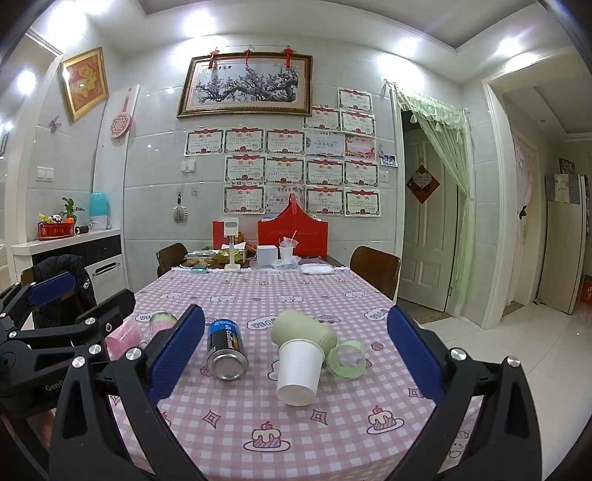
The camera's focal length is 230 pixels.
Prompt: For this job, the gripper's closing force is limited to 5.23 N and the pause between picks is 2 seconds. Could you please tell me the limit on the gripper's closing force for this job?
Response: 5.23 N

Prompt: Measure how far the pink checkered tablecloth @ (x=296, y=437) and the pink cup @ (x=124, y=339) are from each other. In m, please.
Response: about 0.34 m

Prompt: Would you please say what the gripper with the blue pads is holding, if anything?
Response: The gripper does not appear to be holding anything.

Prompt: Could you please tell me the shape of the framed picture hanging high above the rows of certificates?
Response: The framed picture is rectangular.

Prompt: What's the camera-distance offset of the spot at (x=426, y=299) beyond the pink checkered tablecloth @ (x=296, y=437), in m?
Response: about 1.97 m

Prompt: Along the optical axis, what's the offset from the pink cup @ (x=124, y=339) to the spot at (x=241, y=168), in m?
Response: about 1.14 m

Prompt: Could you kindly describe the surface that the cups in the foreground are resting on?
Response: They are resting on a table covered with a pink and white checked cloth printed with little cakes.

